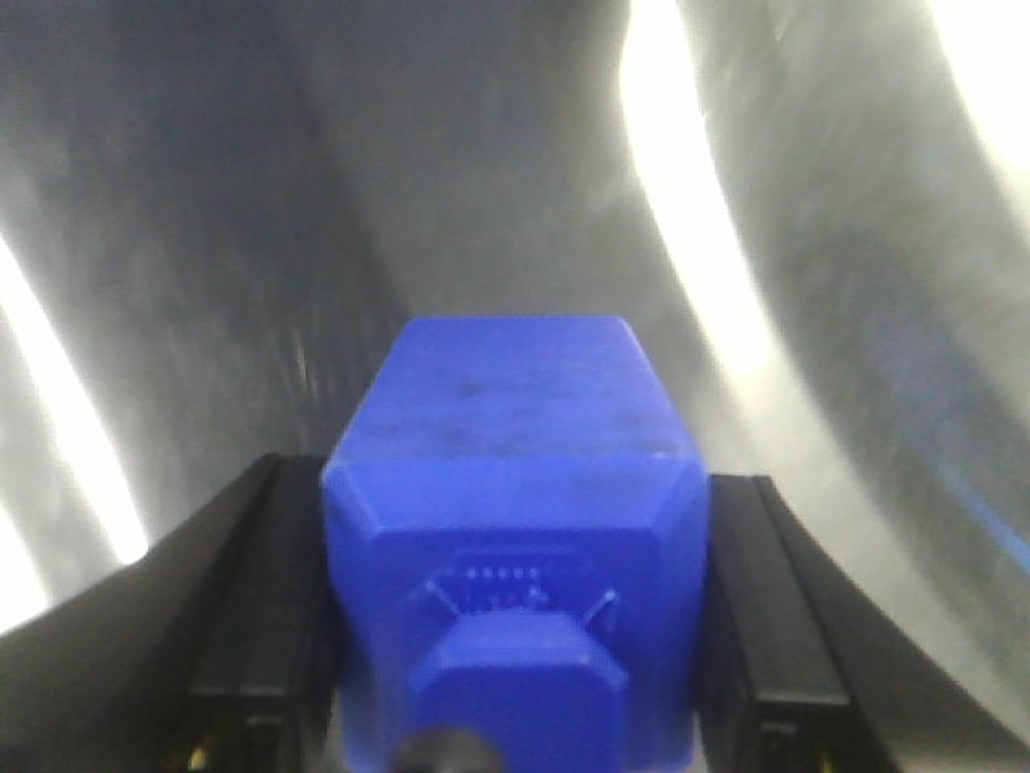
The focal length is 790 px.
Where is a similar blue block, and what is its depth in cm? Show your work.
Location: (517, 479)
Endpoints: (329, 545), (705, 545)
Size in pixels = 705 − 329 = 376 px
Real size ≈ 4.1 cm
Distance from the camera = focal length × real size / size in pixels = 790 × 4.1 / 376 = 8.6 cm
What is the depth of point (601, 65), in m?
0.33
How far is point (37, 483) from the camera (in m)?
0.26
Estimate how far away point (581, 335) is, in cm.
13.3
